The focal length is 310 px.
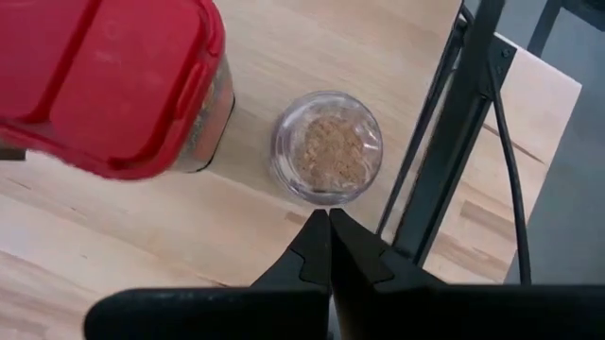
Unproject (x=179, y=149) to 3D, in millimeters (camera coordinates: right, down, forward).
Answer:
(-29, -5, 73)

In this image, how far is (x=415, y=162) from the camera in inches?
12.42

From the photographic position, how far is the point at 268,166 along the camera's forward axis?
15.4 cm

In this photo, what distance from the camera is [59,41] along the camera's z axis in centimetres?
6.4

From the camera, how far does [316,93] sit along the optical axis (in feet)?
0.505

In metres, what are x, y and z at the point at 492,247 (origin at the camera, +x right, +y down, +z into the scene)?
(0.212, 0.085, 0.336)

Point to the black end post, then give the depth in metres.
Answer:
(454,124), 0.314 metres

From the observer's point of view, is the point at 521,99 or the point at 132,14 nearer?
the point at 132,14

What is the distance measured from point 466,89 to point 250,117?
26.1 cm

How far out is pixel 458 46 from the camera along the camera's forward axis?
0.308 m

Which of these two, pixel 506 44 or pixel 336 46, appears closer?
pixel 336 46

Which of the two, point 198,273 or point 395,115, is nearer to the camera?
point 395,115

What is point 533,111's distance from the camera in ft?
1.128

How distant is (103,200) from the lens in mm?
277

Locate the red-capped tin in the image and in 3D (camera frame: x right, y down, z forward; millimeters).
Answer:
(105, 86), at (-41, -18, 65)

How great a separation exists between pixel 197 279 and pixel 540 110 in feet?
1.352

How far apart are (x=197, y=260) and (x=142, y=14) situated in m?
0.261

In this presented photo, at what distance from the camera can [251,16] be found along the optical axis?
15.3cm

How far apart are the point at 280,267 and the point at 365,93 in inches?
4.78
